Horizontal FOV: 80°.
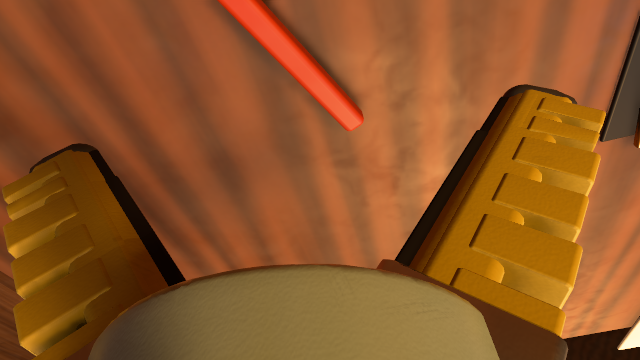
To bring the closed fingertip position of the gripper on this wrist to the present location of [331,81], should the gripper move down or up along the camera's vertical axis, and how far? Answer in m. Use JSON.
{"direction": "up", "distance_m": 0.048}

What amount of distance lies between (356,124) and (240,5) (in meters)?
0.09

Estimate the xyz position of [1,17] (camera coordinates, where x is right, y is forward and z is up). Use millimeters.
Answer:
(-157, 189, 80)

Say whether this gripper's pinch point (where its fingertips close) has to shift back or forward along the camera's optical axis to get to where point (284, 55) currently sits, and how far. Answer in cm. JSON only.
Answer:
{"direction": "forward", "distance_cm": 8.1}

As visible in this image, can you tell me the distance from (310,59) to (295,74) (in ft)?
0.04

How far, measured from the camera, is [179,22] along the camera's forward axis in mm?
197

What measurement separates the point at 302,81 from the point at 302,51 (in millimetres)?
16

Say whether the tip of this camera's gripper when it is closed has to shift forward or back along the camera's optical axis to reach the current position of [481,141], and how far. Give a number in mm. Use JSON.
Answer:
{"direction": "back", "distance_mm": 28}

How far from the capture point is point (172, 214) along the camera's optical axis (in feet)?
0.97

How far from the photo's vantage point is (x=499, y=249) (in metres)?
0.06

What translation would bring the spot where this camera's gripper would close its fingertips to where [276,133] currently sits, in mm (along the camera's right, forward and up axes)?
(-22, 132, 23)

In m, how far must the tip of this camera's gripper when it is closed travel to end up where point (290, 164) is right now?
0.15

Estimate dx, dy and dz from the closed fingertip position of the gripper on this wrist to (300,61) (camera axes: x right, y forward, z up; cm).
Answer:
(-0.4, 8.4, 5.5)

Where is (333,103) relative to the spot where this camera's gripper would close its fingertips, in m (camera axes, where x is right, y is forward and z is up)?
(0.014, 0.103, 0.037)

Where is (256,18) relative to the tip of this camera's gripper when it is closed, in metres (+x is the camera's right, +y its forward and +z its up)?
(-0.025, 0.067, 0.071)

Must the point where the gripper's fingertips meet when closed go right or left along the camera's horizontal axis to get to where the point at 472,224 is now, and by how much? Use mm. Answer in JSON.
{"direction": "right", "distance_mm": 34}

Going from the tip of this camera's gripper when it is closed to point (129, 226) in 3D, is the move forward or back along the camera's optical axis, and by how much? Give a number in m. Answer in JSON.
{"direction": "back", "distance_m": 0.035}

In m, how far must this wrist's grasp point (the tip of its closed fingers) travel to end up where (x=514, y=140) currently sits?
0.06

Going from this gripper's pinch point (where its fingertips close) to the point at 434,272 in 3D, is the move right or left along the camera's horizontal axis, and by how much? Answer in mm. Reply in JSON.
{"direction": "right", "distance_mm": 25}

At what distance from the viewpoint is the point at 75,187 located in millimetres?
93
